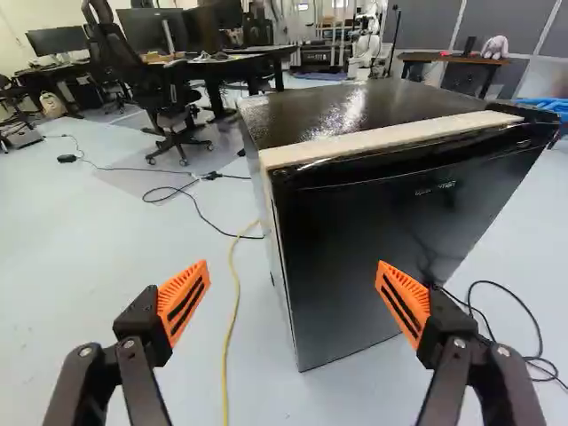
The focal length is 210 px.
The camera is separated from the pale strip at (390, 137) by 1.0 feet.
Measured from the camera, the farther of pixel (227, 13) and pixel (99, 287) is pixel (227, 13).
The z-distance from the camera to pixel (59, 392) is 0.3 feet.
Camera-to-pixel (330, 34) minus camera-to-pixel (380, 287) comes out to 15.4 feet.
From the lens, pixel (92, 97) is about 12.9 feet away.
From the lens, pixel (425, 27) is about 7.8 feet away.
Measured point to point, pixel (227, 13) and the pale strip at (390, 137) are 8.5 feet apart.
